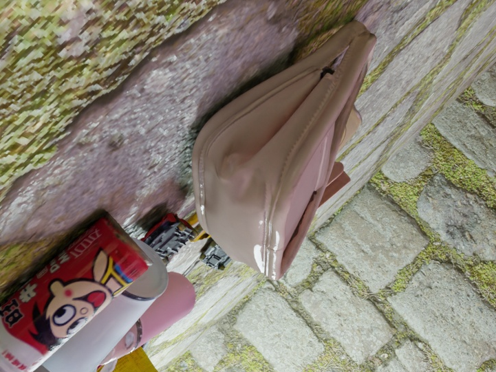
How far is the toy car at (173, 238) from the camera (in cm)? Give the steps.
Endpoints: (155, 252), (188, 221)
True size ≈ 4.4 cm
Size in the image = √((188 - 155)² + (252 - 221)²) = 45 px
Focal length ≈ 630 px
Depth = focal length × true size / size in the image = 630 × 4.4 / 45 = 61.6 cm
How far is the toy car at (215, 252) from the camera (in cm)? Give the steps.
Endpoints: (203, 247), (225, 265)
True size ≈ 4.4 cm
Size in the image = √((225 - 203)² + (265 - 247)²) = 28 px
Depth = focal length × true size / size in the image = 630 × 4.4 / 28 = 99.0 cm
